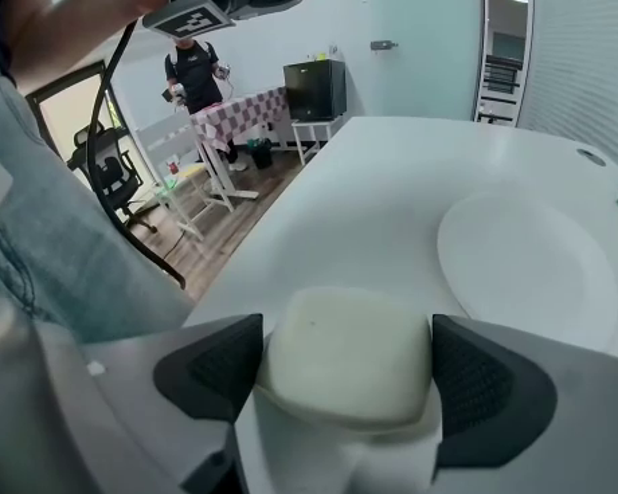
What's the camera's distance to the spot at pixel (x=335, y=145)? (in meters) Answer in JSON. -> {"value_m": 0.29}
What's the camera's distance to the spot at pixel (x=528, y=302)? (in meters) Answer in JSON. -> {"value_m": 0.08}
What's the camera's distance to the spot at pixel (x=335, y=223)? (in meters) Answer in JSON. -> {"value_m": 0.18}
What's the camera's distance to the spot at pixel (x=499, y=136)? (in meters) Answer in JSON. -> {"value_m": 0.22}
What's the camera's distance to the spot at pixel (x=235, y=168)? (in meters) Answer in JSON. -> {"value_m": 2.32}
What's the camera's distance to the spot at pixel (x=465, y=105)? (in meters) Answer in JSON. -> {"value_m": 1.14}
